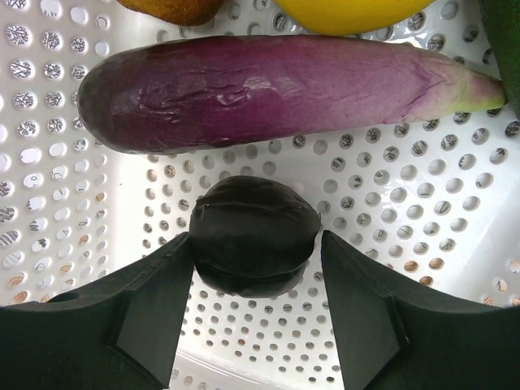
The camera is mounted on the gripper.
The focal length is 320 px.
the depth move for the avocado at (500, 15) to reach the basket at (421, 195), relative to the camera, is farther
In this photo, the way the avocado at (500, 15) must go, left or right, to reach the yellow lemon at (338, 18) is left.
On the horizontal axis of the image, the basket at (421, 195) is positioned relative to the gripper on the right.
